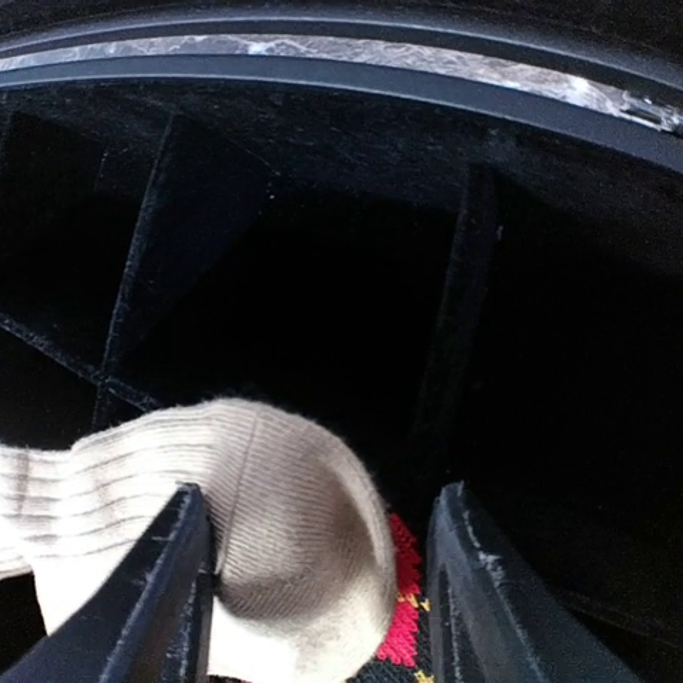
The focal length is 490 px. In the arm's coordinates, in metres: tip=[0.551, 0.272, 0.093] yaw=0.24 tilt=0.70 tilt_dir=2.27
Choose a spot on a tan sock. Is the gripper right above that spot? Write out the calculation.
Tan sock: at (305, 604)
Where the gripper would land: (330, 510)
Error right in the picture ~ -0.005 m
Error up in the picture ~ -0.019 m
Picture right, in the arm's axes = (cos(yaw), sin(yaw)) = (cos(0.24), sin(0.24)) = (0.971, 0.238)
Picture up, in the arm's axes = (-sin(yaw), cos(yaw)) = (-0.238, 0.971)
Move = error right * picture right + error up * picture up = -0.005 * (0.971, 0.238) + (-0.019) * (-0.238, 0.971) = (0.000, -0.020) m
Target = tip + move = (0.551, 0.272) + (0.000, -0.020) = (0.551, 0.252) m
Length of the move = sqrt(0.000**2 + (-0.020)**2) = 0.02000 m
Lined up (within 0.02 m)? 0.02000 >= 0.02, so no
